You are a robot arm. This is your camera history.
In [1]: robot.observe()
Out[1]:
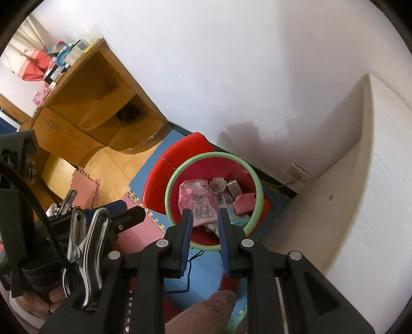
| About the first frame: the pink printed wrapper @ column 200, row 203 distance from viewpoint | 44.5cm. |
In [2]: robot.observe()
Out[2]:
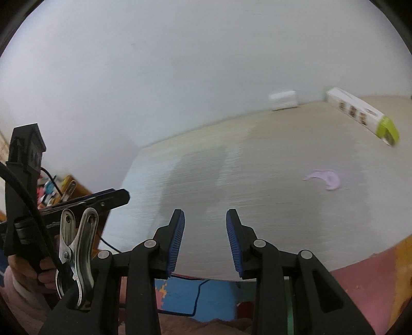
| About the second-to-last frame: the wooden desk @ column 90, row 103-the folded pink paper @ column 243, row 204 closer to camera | The folded pink paper. |
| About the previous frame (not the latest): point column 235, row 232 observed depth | 9.1cm. |
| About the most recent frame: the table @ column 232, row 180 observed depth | 30.2cm. |
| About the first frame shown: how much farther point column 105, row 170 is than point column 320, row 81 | 98.5cm. |
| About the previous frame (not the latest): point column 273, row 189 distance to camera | 71.5cm. |
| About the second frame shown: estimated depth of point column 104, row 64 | 30.2cm. |
